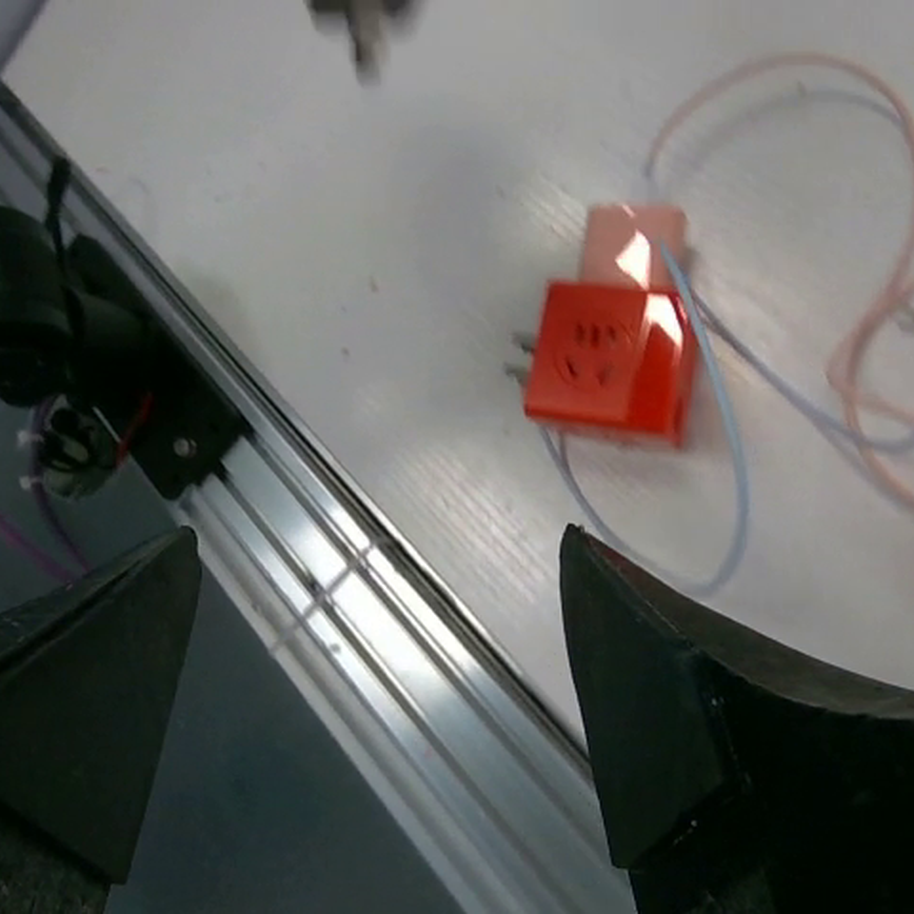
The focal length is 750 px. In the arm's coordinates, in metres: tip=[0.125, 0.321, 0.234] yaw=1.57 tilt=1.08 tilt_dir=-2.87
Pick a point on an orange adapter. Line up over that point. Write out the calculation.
Orange adapter: pixel (617, 353)
Where the gripper would land: (607, 554)
Offset right in the picture ≈ 0.019 m
Offset up in the picture ≈ 0.079 m
Picture right, in the arm's axes = (cos(yaw), sin(yaw)) = (cos(1.57), sin(1.57)) = (0.001, 1.000)
Picture up, in the arm's axes = (-sin(yaw), cos(yaw)) = (-1.000, 0.001)
Move = offset right × picture right + offset up × picture up = 0.019 × (0.001, 1.000) + 0.079 × (-1.000, 0.001) = (-0.079, 0.019) m
New position = tip + move = (0.125, 0.321) + (-0.079, 0.019) = (0.046, 0.340) m
Distance to move = √((-0.079)² + 0.019²) = 0.081 m
Lined up already (within 0.02 m)? 0.081 ≥ 0.02, so no
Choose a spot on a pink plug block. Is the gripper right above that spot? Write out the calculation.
Pink plug block: pixel (625, 233)
Where the gripper would land: (607, 554)
Offset right in the picture ≈ 0.020 m
Offset up in the picture ≈ 0.138 m
Picture right, in the arm's axes = (cos(yaw), sin(yaw)) = (cos(1.57), sin(1.57)) = (0.001, 1.000)
Picture up, in the arm's axes = (-sin(yaw), cos(yaw)) = (-1.000, 0.001)
Move = offset right × picture right + offset up × picture up = 0.020 × (0.001, 1.000) + 0.138 × (-1.000, 0.001) = (-0.138, 0.020) m
New position = tip + move = (0.125, 0.321) + (-0.138, 0.020) = (-0.013, 0.341) m
Distance to move = √((-0.138)² + 0.020²) = 0.139 m
Lined up (within 0.02 m)? 0.139 ≥ 0.02, so no
